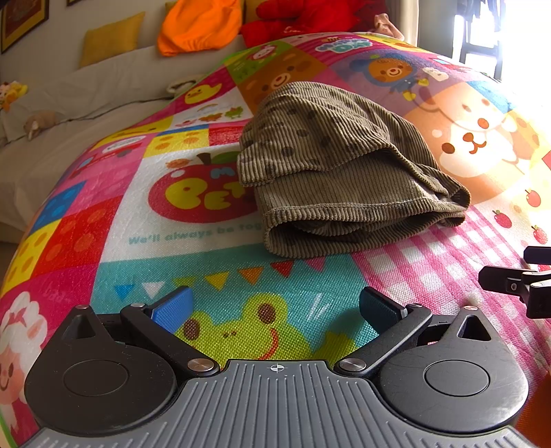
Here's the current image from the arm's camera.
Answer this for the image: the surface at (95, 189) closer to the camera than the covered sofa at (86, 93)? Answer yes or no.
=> yes
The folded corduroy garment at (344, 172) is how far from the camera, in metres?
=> about 0.182 metres
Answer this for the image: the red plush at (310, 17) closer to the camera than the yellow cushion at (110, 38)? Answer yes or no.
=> yes
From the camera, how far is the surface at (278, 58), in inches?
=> about 21.8 inches
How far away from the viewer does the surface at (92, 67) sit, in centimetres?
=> about 86.0 centimetres
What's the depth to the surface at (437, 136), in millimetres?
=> about 325 millimetres
